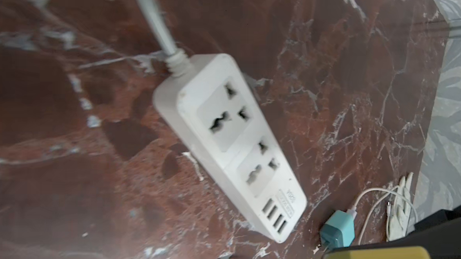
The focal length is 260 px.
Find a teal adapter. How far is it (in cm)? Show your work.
Pixel: (337, 230)
Edges: (320, 229), (354, 229)
Size in pixels = 354 - 320 = 34 px
True size: about 4.6 cm
Depth = focal length * true size / size in pixels = 260 * 4.6 / 34 = 35.2 cm
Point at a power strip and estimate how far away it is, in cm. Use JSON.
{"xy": [206, 103], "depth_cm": 15.9}
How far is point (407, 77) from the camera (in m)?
0.46
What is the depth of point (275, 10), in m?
0.22
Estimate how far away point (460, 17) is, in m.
0.62
